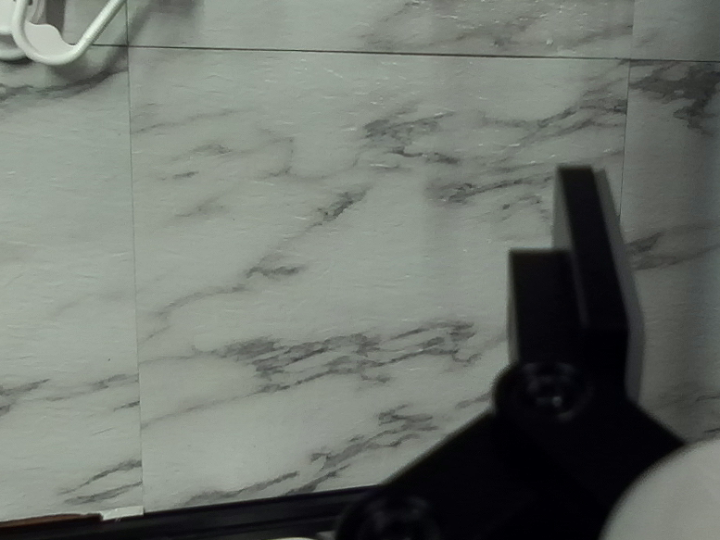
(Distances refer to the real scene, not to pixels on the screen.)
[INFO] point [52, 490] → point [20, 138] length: 0.21 m
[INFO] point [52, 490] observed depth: 0.61 m
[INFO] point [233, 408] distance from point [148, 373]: 0.06 m
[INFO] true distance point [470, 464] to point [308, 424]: 0.54 m
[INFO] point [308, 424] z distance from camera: 0.63 m
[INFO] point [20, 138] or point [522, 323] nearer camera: point [522, 323]
